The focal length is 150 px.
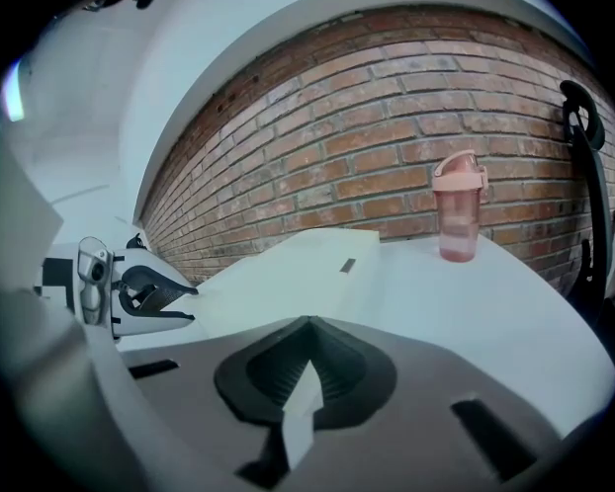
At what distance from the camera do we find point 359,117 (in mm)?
280

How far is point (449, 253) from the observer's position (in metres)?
0.21

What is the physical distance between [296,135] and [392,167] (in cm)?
26.9

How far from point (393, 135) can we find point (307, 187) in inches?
10.14

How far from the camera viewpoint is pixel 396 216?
33.5cm

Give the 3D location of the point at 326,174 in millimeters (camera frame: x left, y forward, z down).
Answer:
(-51, 368, -190)

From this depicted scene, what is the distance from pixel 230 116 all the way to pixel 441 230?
72.2cm

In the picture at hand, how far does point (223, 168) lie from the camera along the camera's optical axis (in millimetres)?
500

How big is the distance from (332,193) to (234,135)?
419 mm

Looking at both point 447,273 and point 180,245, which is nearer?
point 447,273

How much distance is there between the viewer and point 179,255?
999 mm

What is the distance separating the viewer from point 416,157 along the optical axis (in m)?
0.27

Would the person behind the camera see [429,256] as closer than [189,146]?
Yes

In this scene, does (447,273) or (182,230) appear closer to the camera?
(447,273)

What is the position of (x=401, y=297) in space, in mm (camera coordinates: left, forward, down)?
(-136, 187, 76)

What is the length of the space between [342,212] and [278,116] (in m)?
0.35

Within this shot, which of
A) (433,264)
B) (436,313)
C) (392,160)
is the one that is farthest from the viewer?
(392,160)

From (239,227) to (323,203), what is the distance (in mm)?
365

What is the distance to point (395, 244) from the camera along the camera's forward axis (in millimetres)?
343

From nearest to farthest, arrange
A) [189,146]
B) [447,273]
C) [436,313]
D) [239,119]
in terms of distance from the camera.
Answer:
[436,313] → [447,273] → [239,119] → [189,146]

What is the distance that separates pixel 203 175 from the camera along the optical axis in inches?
22.23

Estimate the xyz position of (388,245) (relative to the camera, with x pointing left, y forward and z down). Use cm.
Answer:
(-20.7, 35.4, -0.1)

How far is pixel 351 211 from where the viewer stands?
0.38 metres
